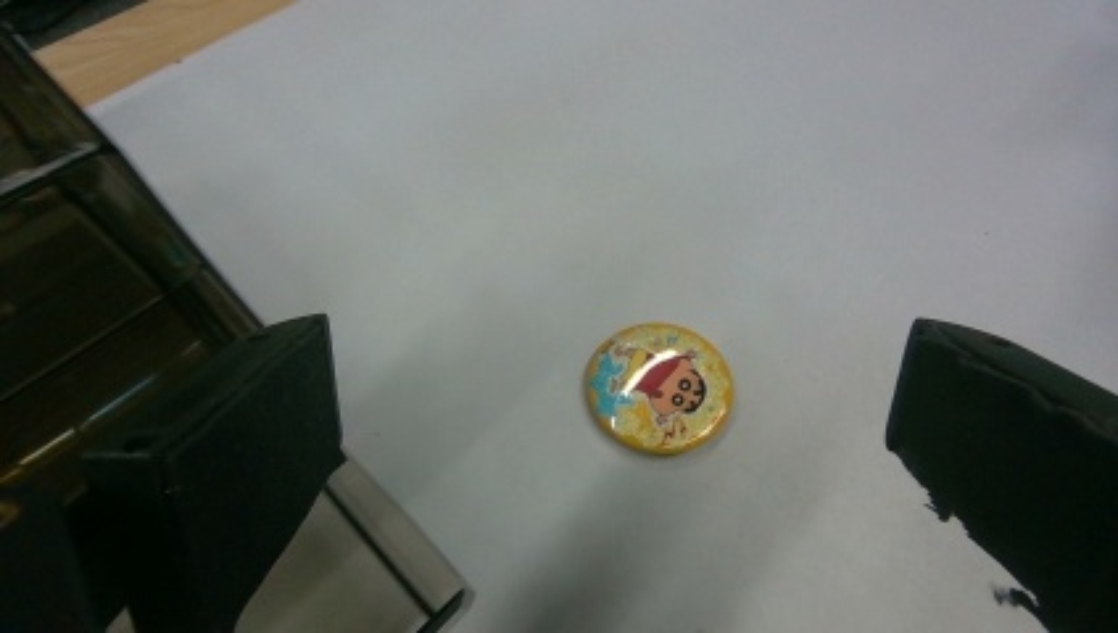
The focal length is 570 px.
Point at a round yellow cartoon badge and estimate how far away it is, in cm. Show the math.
Position in the image: (657, 373)
Edges: (586, 387), (731, 387)
Apparent size = 731 - 586 = 145 px
True size ~ 4.4 cm
Depth = focal length * true size / apparent size = 570 * 4.4 / 145 = 17.3 cm
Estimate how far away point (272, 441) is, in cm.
7.0
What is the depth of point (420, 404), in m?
0.176
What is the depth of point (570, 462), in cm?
16.7
